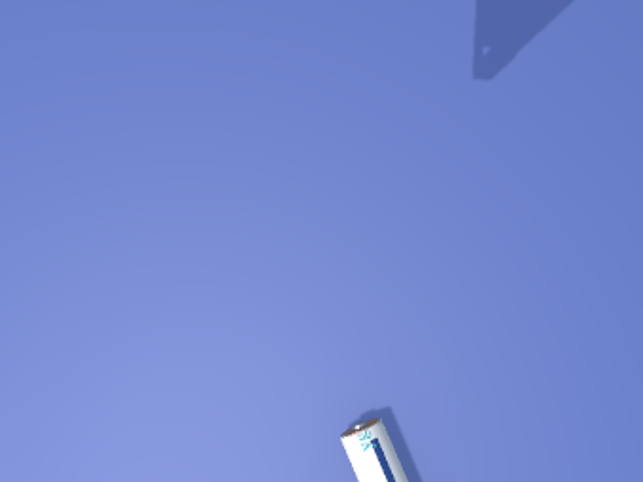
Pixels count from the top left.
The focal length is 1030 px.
the spot at column 634, row 57 z-depth ... 32 cm
viewer distance to the spot at column 271, row 241 ... 34 cm
camera range to the spot at column 398, row 388 ... 33 cm
measured depth of the spot at column 326, row 114 ... 33 cm
